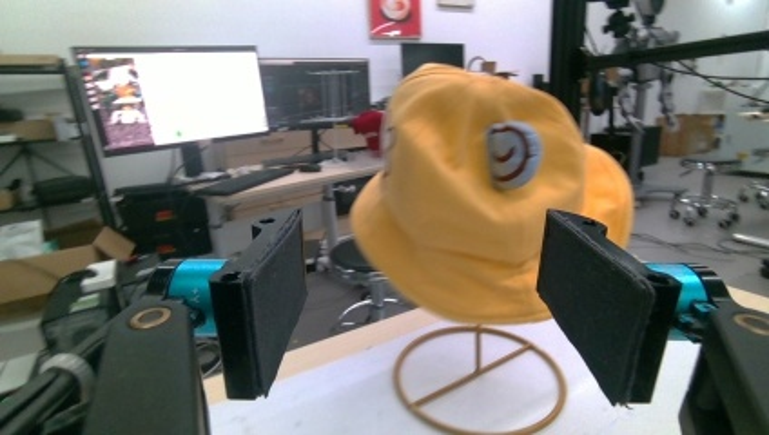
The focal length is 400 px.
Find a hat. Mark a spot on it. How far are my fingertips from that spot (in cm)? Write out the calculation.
Where the fingertips would meet: at (418, 243), depth ≈ 11.4 cm
Hat: at (481, 191), depth ≈ 24.3 cm
Forward = object depth - fingertip depth = 24.3 - 11.4 = 12.9 cm
Right of the fingertips ≈ 5.0 cm
Down from the fingertips ≈ -2.4 cm
Straight-line distance = √(forward² + right² + down²) = √(12.9² + 5.0² + (-2.4)²) = 14.0 cm
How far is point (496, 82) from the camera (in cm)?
25.0
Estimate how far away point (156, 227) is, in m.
2.43
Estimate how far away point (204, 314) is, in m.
0.08
